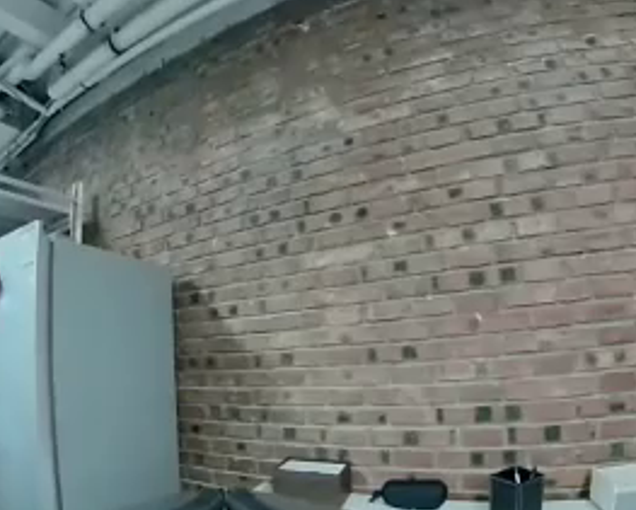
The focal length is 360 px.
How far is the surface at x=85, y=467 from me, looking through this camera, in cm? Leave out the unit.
70
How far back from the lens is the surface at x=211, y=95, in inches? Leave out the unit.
56
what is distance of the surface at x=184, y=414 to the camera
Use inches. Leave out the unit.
45
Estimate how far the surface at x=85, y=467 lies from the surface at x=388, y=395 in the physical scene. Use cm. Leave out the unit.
84
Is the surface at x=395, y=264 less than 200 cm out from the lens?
yes
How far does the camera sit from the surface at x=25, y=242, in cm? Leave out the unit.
72
